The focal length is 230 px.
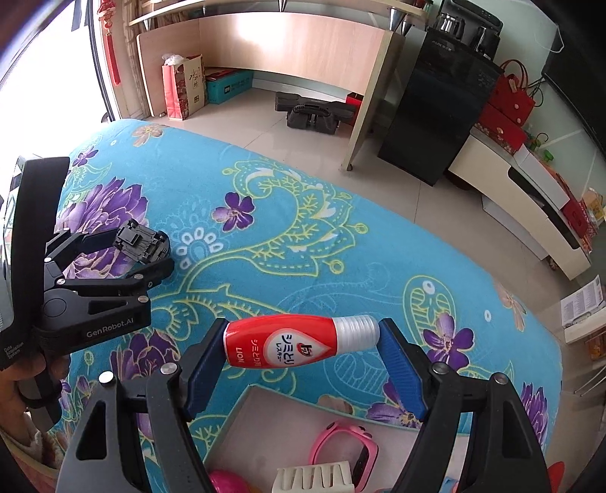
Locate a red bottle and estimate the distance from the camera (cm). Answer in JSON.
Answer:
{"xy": [288, 345], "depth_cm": 9.7}

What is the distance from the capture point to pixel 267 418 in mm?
144

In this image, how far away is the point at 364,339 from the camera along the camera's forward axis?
101 millimetres

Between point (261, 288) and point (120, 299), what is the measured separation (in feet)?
0.369

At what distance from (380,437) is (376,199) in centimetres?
85.9

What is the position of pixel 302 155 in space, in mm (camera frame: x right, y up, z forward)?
(4, 461, 943)

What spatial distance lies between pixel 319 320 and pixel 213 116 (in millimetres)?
1364

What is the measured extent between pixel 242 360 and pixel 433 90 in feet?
3.416

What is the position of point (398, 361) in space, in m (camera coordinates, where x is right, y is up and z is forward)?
(0.038, -0.040, 0.080)

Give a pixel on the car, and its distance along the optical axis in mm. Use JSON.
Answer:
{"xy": [142, 243], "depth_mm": 175}

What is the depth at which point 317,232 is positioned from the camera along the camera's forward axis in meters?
0.218

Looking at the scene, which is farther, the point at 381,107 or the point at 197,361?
the point at 381,107

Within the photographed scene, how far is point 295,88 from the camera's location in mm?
1194

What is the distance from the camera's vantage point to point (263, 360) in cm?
9.6

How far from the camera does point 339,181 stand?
2.924ft

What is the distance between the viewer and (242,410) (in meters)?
0.141

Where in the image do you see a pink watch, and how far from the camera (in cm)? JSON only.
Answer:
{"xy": [341, 444], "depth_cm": 13.7}

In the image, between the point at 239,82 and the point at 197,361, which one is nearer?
the point at 197,361

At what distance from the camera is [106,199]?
0.217 m

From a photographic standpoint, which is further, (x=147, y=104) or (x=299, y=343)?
(x=147, y=104)
